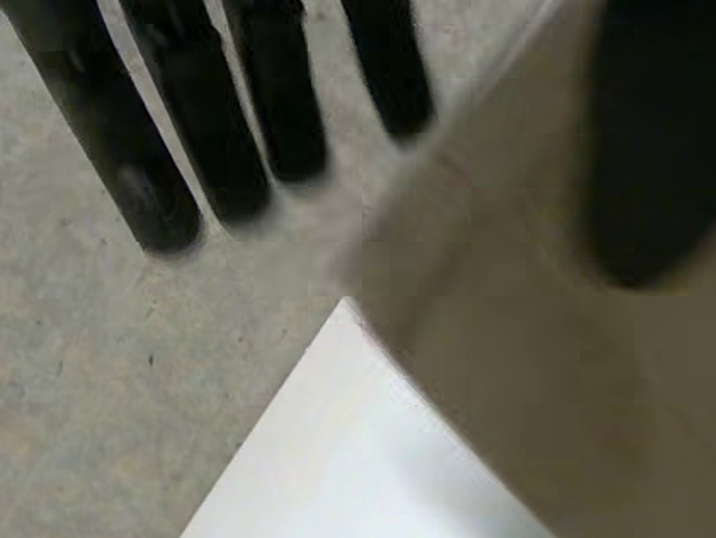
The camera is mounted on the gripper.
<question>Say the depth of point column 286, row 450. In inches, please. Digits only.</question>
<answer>17.6</answer>
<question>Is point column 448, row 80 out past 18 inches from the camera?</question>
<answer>Yes</answer>
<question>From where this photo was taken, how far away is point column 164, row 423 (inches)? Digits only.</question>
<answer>20.9</answer>
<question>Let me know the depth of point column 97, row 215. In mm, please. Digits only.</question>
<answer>510</answer>
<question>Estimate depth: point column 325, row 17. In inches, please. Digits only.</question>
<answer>22.0</answer>
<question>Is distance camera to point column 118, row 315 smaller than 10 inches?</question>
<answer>No</answer>
